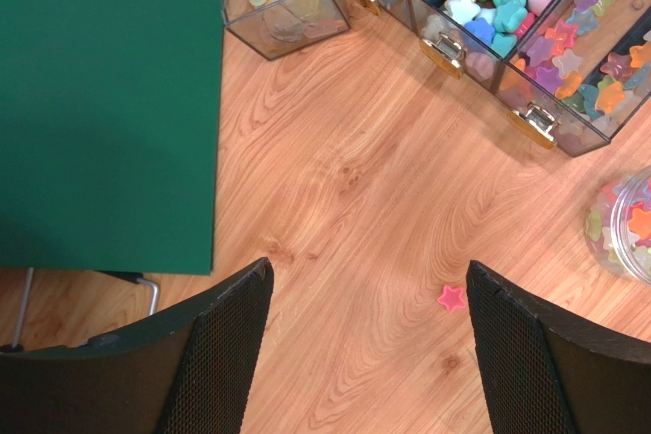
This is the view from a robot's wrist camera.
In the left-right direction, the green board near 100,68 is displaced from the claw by 24 centimeters left.
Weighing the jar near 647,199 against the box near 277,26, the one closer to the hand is the jar.
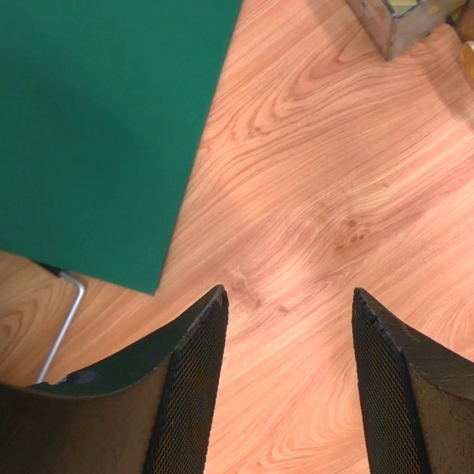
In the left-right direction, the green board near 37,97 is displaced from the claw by 17 centimeters left.
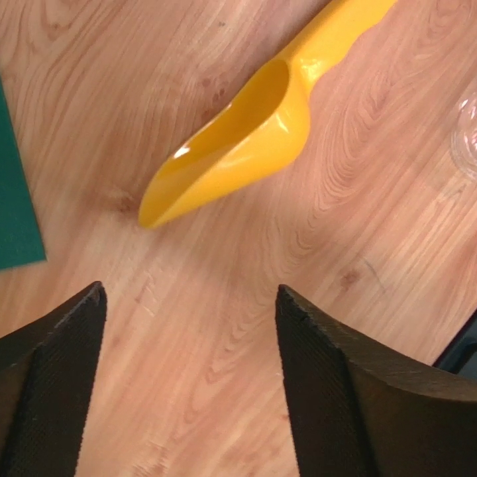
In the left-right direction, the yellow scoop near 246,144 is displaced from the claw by 3 centimeters right.
